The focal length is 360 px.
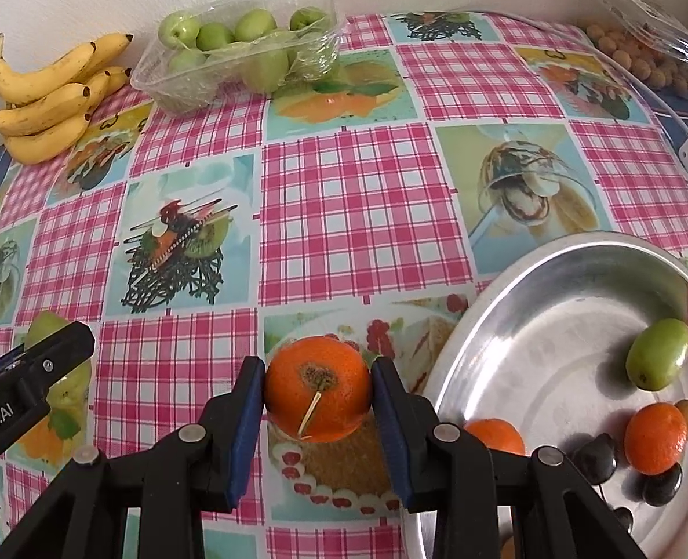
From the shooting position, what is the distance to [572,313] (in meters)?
0.173

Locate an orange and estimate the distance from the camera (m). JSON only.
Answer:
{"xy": [318, 388], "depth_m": 0.103}

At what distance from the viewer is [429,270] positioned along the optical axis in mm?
196

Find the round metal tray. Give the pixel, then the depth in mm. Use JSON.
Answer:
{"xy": [519, 318], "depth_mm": 169}

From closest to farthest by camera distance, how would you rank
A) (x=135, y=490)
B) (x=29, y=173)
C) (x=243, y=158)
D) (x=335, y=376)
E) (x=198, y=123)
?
(x=135, y=490), (x=335, y=376), (x=243, y=158), (x=198, y=123), (x=29, y=173)

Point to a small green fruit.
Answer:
(659, 354)

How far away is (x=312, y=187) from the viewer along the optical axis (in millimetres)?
226

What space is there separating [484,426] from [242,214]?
18.9 centimetres

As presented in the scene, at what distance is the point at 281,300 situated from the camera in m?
0.198

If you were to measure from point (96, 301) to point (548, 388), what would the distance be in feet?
0.979

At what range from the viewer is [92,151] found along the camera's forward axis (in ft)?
0.936

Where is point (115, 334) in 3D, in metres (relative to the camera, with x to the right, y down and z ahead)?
(-0.153, 0.038, 0.202)

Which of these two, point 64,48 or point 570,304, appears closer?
point 570,304

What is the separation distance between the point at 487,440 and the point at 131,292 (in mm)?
231

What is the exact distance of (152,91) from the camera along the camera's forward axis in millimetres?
232

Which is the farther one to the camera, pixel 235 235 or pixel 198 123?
pixel 198 123

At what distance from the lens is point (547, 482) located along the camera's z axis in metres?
0.060

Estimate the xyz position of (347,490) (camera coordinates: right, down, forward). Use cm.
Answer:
(0.4, 10.6, 15.6)

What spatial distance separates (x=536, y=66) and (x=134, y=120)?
40.7cm

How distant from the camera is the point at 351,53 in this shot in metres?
0.290
